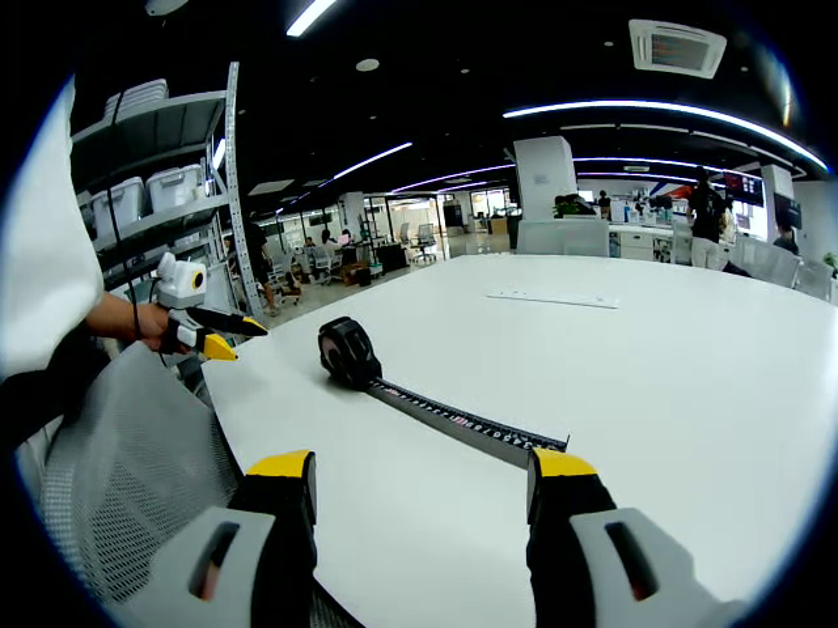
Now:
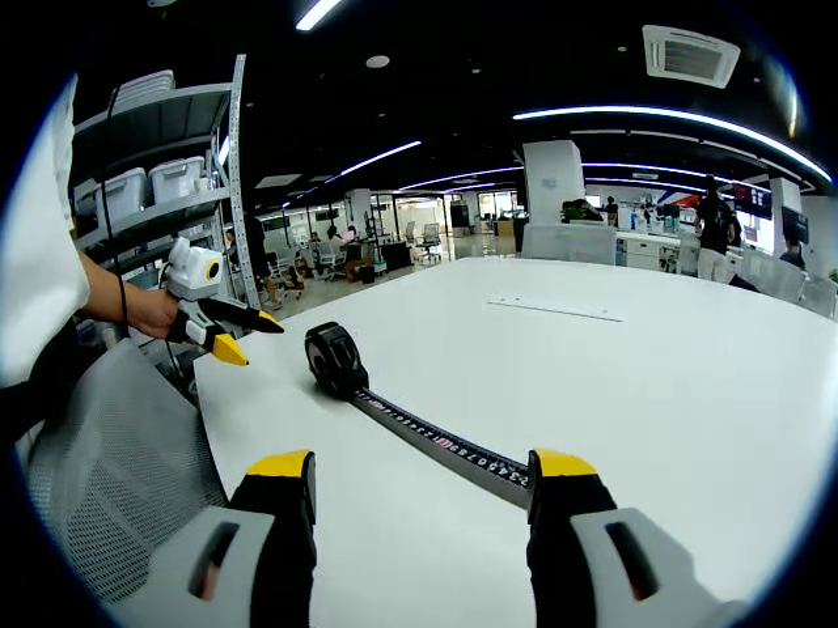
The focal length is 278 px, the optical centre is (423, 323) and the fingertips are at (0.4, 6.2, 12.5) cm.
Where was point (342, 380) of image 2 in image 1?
[356, 371]
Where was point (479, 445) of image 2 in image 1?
[492, 420]
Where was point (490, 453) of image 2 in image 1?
[503, 426]
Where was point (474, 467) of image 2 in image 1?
[490, 440]
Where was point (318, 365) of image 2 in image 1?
[333, 358]
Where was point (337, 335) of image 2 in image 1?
[350, 328]
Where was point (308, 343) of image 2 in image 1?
[322, 337]
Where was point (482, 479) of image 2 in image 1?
[497, 450]
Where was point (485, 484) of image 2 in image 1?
[500, 455]
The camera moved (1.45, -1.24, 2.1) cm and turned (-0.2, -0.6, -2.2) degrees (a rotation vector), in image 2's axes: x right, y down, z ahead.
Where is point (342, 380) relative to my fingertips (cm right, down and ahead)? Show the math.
Same point in image 1: (356, 371)
Lens distortion: too large to triangulate
Estimated depth ≈ 30.7 cm
Right of the camera ≈ -9.4 cm
Down from the camera ≈ 6.5 cm
From the fingertips = (right, down, depth) − fingertips = (-9.4, 6.5, 30.7) − (0.4, 6.2, 12.5) = (-9.8, 0.3, 18.2) cm
Between the fingers? no
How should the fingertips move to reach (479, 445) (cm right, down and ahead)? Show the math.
Same point in image 1: (492, 420)
Lens distortion: too large to triangulate
Estimated depth ≈ 22.6 cm
Right of the camera ≈ 5.0 cm
Down from the camera ≈ 10.8 cm
From the fingertips = (right, down, depth) − fingertips = (5.0, 10.8, 22.6) − (0.4, 6.2, 12.5) = (4.6, 4.6, 10.1) cm
Between the fingers? no
